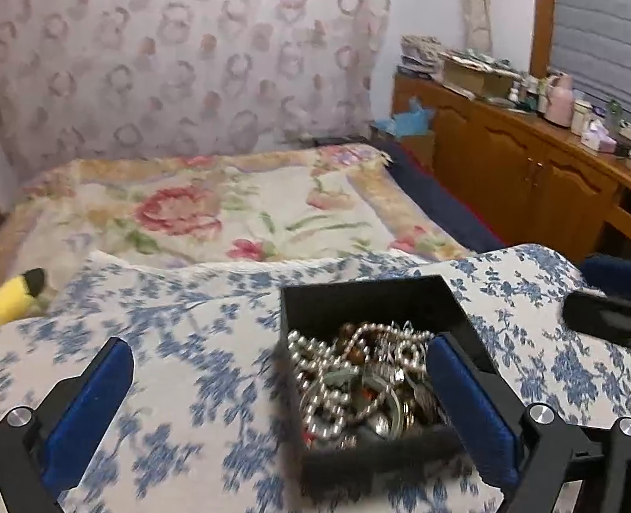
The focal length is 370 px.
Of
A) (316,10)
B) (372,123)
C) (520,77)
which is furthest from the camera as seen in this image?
(372,123)

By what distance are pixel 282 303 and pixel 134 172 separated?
113.1 cm

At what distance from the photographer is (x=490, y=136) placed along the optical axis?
1487 millimetres

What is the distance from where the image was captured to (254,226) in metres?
0.96

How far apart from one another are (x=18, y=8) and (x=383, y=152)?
197.8cm

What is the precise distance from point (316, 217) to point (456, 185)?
1.08m

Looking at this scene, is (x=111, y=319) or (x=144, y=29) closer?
(x=111, y=319)

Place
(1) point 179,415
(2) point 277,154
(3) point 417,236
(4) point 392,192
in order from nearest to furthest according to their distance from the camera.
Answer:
(1) point 179,415 < (3) point 417,236 < (4) point 392,192 < (2) point 277,154

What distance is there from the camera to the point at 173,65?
1603 millimetres

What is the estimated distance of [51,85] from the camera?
54.45 inches

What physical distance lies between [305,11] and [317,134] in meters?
0.75

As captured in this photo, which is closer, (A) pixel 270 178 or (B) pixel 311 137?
(A) pixel 270 178

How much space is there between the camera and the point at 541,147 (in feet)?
4.07

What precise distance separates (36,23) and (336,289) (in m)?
2.05

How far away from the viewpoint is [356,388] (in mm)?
243

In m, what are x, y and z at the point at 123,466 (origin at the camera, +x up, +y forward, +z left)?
(-0.139, 0.184, 0.119)

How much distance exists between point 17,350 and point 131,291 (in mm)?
364

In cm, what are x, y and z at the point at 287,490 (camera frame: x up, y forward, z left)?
(-14.3, 19.0, 1.3)

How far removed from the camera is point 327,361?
0.26 m

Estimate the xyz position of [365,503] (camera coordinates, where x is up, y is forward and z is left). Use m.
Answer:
(-0.151, 0.185, -0.034)

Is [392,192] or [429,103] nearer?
[392,192]

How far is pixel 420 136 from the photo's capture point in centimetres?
177.8

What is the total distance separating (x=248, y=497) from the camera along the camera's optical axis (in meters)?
0.18
